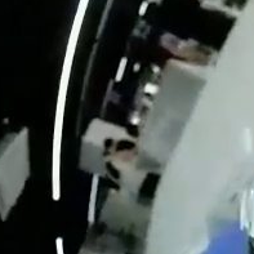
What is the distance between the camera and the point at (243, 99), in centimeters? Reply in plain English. From where the picture was taken, the point at (243, 99) is about 38.2 centimeters away.
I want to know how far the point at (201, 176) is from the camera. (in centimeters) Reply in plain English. From the lens, the point at (201, 176) is about 46.5 centimeters away.
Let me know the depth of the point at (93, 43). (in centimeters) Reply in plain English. The point at (93, 43) is at a depth of 494.8 centimeters.
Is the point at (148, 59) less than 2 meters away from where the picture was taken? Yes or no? No
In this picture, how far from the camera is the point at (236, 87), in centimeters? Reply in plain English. The distance from the camera to the point at (236, 87) is 44.7 centimeters.
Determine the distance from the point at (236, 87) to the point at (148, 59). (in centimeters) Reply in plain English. The point at (236, 87) and the point at (148, 59) are 299.5 centimeters apart.
